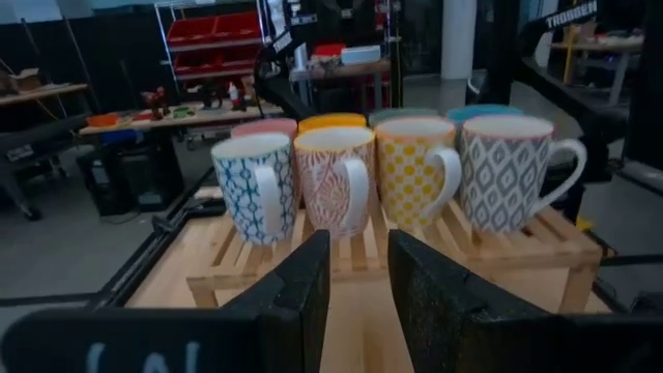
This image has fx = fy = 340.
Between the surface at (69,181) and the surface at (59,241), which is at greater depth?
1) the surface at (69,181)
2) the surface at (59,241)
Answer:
1
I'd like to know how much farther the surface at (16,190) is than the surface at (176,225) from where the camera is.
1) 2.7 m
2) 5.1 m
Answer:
1
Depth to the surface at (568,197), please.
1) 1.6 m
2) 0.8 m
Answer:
2
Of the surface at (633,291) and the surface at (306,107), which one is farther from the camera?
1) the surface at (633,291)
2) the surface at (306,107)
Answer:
1
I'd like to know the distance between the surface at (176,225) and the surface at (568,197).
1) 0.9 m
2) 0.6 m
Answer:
1
